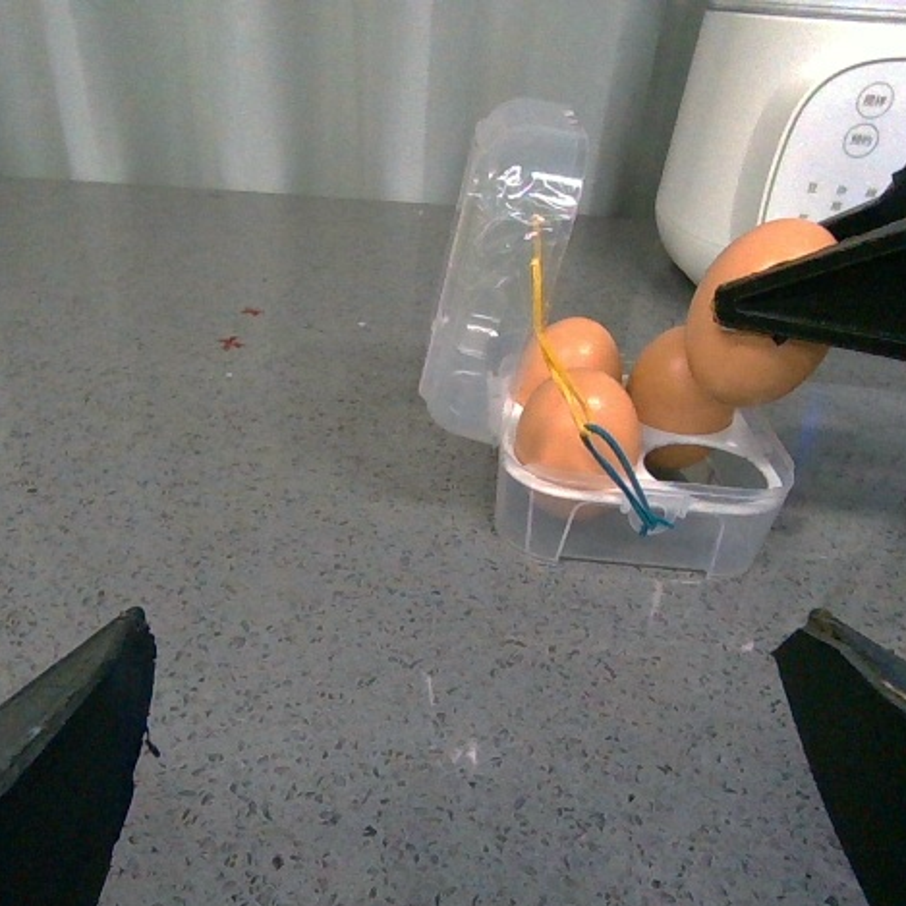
I'm aiming for the white rice cooker at x=835, y=136: left or right from here?
A) right B) left
A
Which one, up or down in the camera frame, makes the tool point straight at the white rice cooker at x=835, y=136?
A) up B) down
A
left or right of the jaws: the box at x=632, y=524
A) right B) left
A
How far are you from the egg at x=767, y=290? Measure from the fingertips.
A) 57.1 centimeters B) 106.3 centimeters C) 30.7 centimeters D) 16.5 centimeters
D
How far must I push the gripper forward so the fingertips line up with the box at x=632, y=524?
A) 12.9 centimeters B) 27.7 centimeters
A
Report the distance the white rice cooker at x=835, y=136 lies ahead of the fingertips along the gripper's heading.
A) 19.1 centimeters B) 127.6 centimeters C) 35.9 centimeters D) 67.7 centimeters
C
